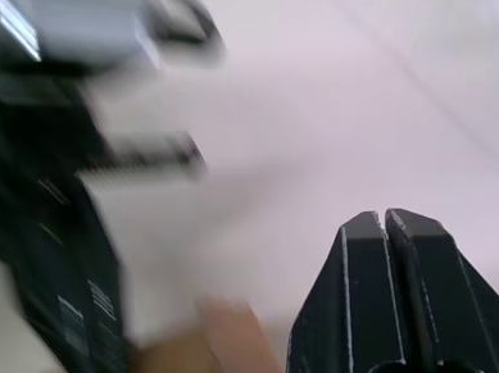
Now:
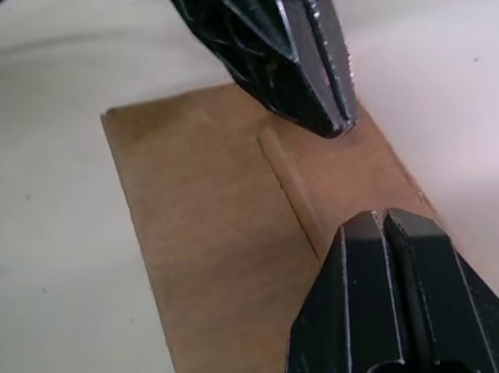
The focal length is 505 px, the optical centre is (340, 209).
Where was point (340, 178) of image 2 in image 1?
out of view
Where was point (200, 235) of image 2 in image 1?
out of view
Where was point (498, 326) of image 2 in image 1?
on the gripper
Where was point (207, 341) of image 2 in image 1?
out of view
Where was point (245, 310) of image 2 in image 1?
out of view
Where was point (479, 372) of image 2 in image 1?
on the gripper
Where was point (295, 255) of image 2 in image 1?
out of view
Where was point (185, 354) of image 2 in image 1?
out of view
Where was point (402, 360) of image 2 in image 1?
on the gripper
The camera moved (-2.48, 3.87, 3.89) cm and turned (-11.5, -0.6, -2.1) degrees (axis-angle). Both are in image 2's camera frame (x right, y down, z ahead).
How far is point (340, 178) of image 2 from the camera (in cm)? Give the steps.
Same point in image 1: out of view, so can't triangulate
Depth ≈ 12.4 cm
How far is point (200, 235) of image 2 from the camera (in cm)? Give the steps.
Same point in image 1: out of view, so can't triangulate
Depth ≈ 11.3 cm
